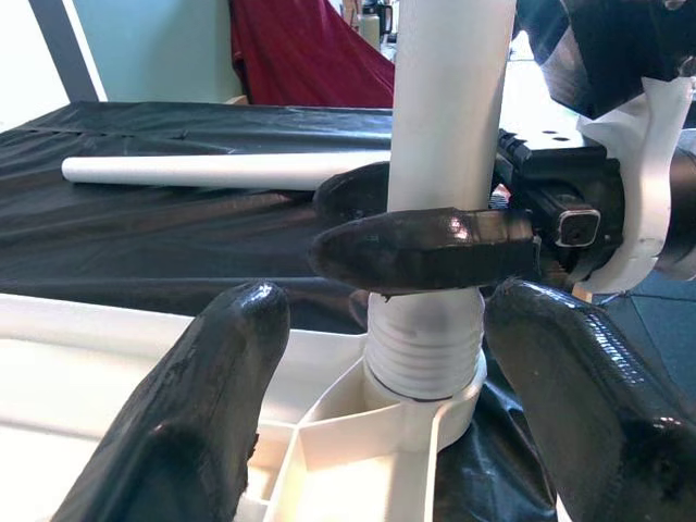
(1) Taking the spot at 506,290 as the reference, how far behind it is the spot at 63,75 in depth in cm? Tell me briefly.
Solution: I'd say 69.6 centimeters.
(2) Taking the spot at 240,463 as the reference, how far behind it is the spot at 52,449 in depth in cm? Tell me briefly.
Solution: I'd say 11.3 centimeters.
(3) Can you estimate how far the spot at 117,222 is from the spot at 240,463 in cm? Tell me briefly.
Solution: About 37.6 centimeters, straight-line.
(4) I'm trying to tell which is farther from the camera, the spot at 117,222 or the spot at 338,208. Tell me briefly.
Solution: The spot at 117,222 is further away.
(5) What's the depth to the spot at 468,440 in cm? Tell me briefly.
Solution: 21.0 centimeters or so.
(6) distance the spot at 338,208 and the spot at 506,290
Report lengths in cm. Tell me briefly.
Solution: 12.0 centimeters
